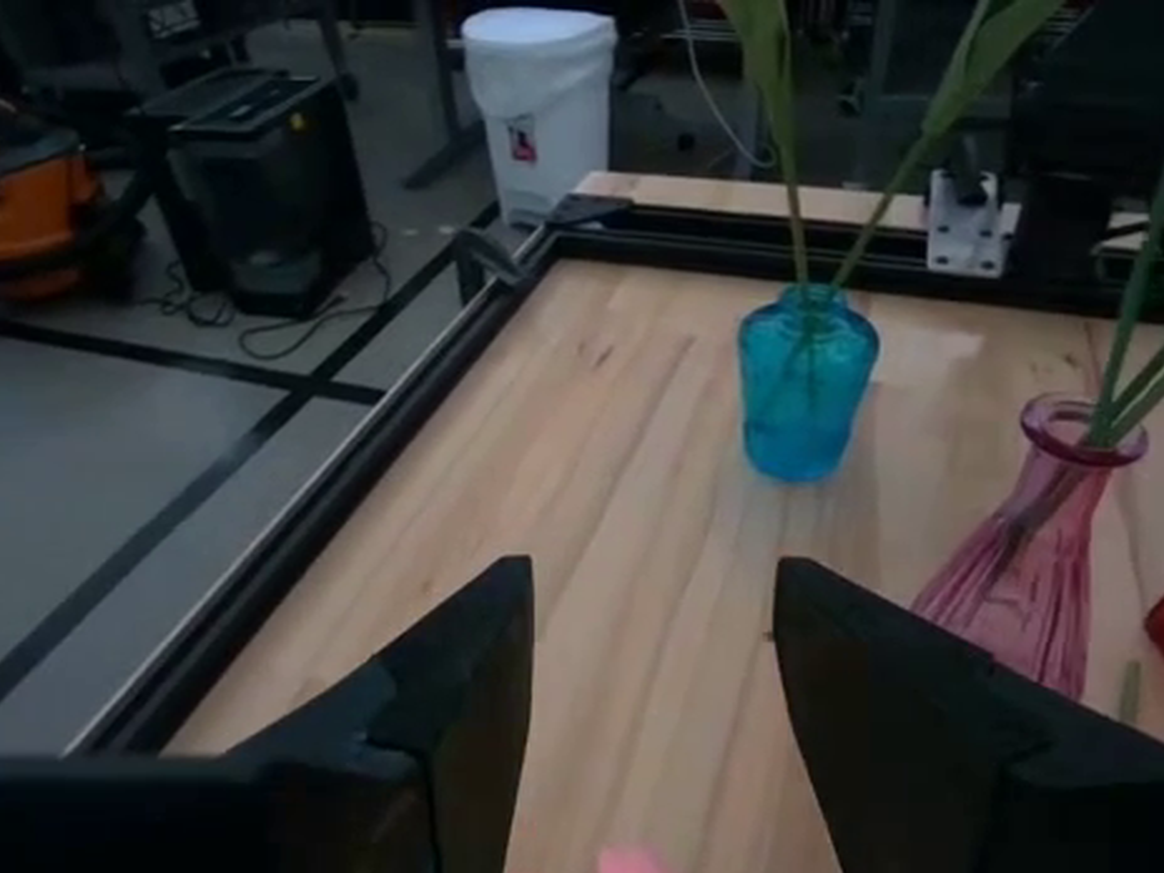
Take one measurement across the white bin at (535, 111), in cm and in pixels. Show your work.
Physical size ≈ 39.3 cm
Edge pixels: (480, 117), (610, 117)
Size in the image = 610 - 480 = 130 px
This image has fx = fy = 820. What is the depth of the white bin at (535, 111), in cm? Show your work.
Distance = focal length * physical size / size in the image = 820 * 39.3 / 130 = 247.9 cm
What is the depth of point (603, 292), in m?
0.620
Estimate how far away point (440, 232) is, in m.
2.704
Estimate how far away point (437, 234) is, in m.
2.688
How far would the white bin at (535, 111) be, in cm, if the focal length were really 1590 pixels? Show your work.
Distance = focal length * physical size / size in the image = 1590 * 39.3 / 130 = 480.7 cm
